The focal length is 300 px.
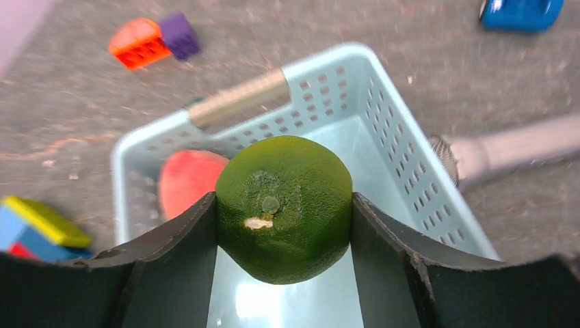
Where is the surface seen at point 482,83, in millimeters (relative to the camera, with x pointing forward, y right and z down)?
(272, 180, -76)

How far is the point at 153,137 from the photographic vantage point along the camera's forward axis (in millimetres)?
227

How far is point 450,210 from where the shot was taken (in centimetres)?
16.7

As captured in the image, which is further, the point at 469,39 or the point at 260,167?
the point at 469,39

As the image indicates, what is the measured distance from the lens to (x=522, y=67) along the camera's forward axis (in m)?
0.269

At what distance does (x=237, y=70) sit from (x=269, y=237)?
0.264m

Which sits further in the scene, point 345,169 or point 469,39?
point 469,39

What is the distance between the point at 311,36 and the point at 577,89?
250mm

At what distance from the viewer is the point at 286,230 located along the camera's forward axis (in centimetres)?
11.9

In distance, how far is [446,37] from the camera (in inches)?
11.71

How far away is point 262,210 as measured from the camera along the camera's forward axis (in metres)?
0.120

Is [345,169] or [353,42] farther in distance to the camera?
[353,42]

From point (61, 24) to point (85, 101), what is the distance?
0.173 m

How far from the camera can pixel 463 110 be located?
0.266 m

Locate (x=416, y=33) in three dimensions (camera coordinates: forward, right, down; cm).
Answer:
(30.6, 13.4, -13.7)

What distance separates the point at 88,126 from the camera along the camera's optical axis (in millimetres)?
358

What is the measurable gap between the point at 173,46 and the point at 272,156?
281 millimetres

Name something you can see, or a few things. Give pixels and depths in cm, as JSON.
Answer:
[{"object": "light-blue perforated plastic basket", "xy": [403, 178], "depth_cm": 22.4}, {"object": "pink-red toy fruit", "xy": [186, 188], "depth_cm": 21.8}]
